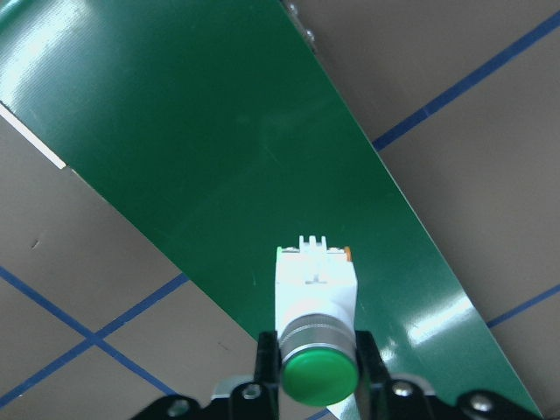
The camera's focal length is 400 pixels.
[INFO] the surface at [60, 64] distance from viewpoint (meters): 0.208
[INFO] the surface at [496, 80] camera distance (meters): 0.301
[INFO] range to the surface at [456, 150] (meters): 0.324
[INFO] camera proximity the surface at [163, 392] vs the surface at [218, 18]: surface at [218, 18]
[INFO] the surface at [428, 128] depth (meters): 0.314
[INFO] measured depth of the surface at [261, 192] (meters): 0.250
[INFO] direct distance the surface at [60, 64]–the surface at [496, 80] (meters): 0.289
